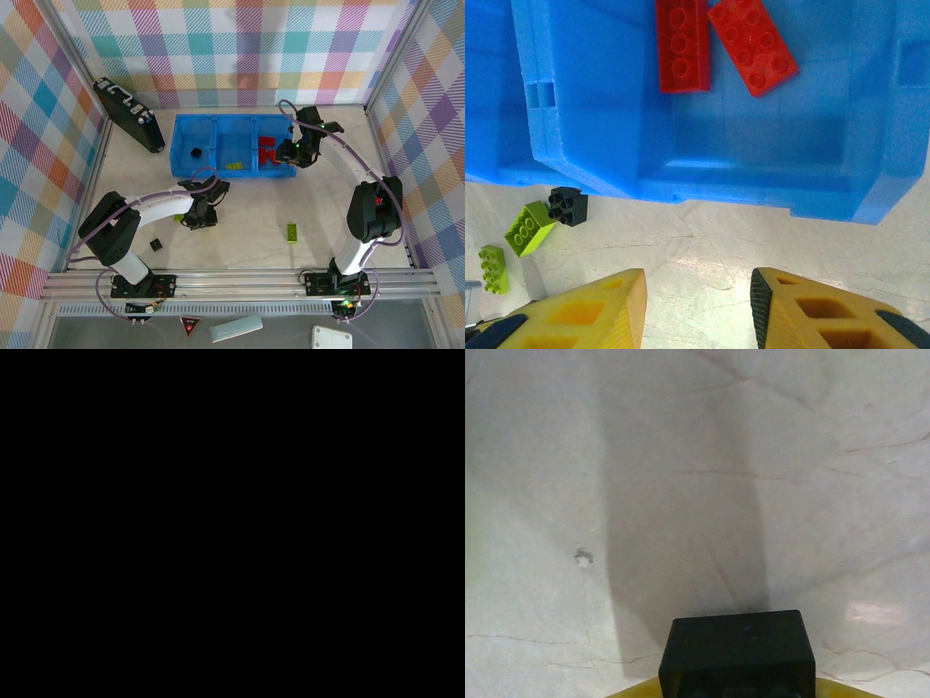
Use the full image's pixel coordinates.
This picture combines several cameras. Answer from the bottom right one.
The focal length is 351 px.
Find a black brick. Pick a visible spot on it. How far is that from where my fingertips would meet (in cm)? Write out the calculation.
Where the fingertips would meet: at (743, 695), depth ≈ 9.3 cm
Black brick: at (737, 651), depth ≈ 7.5 cm
Forward = object depth − fingertip depth = 7.5 − 9.3 = -1.8 cm
Right of the fingertips ≈ -0.2 cm
Down from the fingertips ≈ -1.6 cm
Distance = √(forward² + right² + down²) = √((-1.8)² + (-0.2)² + (-1.6)²) = 2.4 cm
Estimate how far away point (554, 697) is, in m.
0.102
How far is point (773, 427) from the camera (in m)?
0.075
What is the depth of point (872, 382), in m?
0.072
